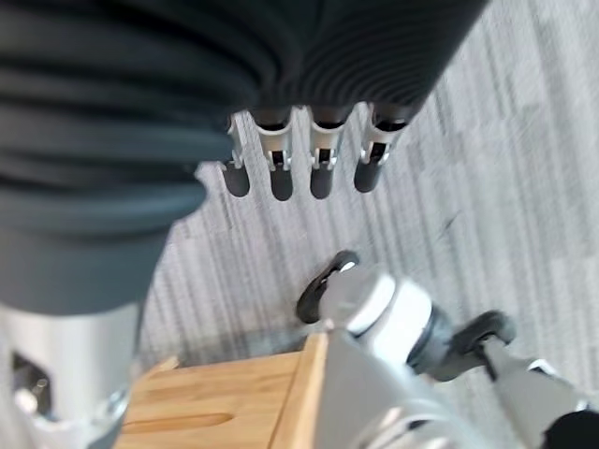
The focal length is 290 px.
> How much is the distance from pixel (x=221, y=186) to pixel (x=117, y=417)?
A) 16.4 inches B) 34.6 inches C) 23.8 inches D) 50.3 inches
C) 23.8 inches
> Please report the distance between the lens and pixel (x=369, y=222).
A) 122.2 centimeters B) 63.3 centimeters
B) 63.3 centimeters
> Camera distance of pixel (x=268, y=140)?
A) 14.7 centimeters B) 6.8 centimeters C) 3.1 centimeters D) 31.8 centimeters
A) 14.7 centimeters
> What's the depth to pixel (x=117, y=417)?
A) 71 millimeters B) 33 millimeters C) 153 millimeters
A) 71 millimeters
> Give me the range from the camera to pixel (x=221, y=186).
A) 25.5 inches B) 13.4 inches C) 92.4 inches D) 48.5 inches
A) 25.5 inches
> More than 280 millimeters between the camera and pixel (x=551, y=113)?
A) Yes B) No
A) Yes
